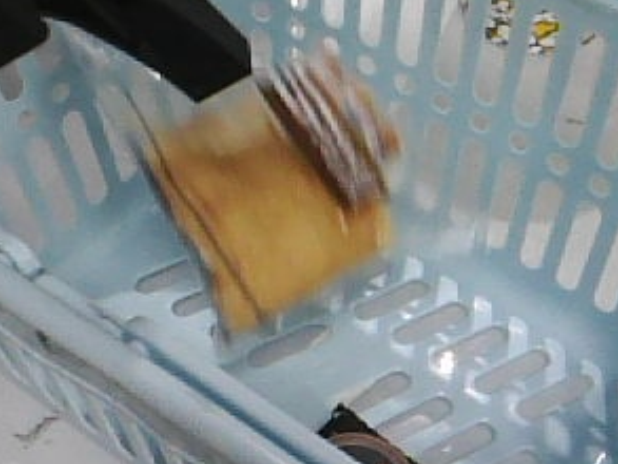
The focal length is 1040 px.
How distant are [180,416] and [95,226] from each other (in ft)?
0.859

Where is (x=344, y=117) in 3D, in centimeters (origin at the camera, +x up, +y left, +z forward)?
(4.2, -1.3, 38.5)

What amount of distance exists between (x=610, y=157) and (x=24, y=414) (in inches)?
10.45

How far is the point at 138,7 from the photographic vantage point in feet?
0.989

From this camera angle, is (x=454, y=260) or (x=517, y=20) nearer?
(x=517, y=20)

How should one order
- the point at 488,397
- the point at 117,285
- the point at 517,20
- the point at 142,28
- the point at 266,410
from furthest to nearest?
the point at 117,285, the point at 488,397, the point at 517,20, the point at 142,28, the point at 266,410

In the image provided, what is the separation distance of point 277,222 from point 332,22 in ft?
0.347

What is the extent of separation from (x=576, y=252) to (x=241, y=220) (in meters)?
0.167

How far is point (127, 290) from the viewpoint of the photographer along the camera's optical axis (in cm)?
48.2

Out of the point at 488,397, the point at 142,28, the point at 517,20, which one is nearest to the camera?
the point at 142,28

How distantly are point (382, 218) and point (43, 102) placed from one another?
0.144m

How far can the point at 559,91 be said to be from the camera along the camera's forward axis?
0.386m

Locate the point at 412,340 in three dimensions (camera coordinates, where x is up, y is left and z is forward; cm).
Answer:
(-4.9, -4.6, 46.2)

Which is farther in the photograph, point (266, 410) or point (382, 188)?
point (382, 188)

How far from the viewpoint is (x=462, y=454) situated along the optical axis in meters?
0.425

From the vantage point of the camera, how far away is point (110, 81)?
45.9 centimetres

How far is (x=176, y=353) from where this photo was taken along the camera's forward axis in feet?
0.828

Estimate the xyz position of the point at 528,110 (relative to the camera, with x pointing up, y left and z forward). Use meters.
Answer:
(0.049, -0.088, 0.411)

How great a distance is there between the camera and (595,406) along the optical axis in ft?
1.443

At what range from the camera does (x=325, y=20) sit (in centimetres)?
44.8

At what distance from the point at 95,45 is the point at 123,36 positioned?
13.7 cm

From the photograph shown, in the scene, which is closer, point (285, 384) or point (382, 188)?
point (382, 188)

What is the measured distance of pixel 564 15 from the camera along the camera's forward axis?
0.369 m
